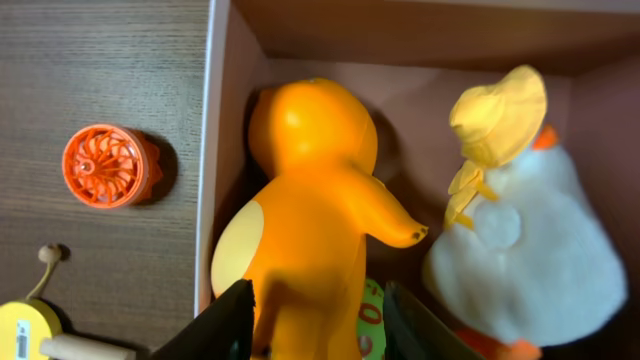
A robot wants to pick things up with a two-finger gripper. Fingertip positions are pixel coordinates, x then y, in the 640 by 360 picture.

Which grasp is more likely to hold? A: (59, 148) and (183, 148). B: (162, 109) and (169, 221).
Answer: A

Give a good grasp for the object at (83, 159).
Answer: [[119, 110], [123, 221]]

